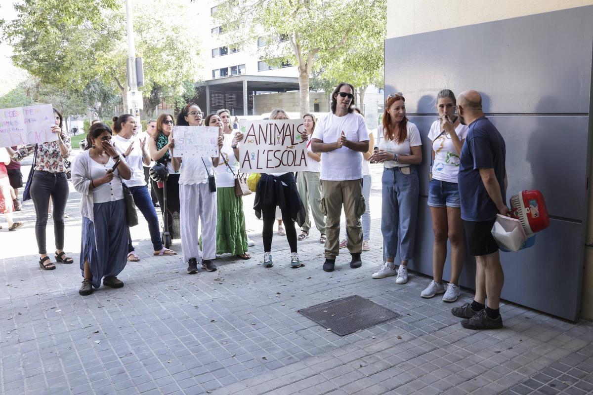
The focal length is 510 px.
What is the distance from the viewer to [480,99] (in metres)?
4.45

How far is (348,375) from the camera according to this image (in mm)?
3854

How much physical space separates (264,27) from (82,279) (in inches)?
574

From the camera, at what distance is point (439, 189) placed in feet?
17.2

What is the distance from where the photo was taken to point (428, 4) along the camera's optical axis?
5.77m

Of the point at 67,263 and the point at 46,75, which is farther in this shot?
the point at 46,75

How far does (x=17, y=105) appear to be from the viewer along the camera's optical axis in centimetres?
6116

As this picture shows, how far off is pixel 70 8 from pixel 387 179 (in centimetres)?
1059

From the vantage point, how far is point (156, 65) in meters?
28.3

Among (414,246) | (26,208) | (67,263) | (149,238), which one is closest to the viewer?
(414,246)

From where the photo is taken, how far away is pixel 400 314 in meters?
5.04

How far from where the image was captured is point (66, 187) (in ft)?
23.9

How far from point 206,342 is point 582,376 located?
9.84 ft

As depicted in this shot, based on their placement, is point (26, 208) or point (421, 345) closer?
point (421, 345)

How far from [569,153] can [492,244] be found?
1.07 meters

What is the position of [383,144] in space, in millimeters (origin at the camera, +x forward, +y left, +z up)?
(6000, -1024, 622)

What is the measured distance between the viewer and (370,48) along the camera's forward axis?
18.5m

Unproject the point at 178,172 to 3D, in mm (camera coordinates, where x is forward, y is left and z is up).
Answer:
(6590, 1535, 324)

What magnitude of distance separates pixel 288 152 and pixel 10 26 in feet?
50.0

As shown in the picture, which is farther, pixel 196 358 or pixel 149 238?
pixel 149 238

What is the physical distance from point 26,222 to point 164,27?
66.2 feet

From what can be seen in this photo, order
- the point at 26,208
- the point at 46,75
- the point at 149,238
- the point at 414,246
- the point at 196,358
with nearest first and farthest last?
the point at 196,358 → the point at 414,246 → the point at 149,238 → the point at 26,208 → the point at 46,75

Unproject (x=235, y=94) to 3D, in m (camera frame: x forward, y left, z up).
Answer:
(57.91, 6.90, 11.80)
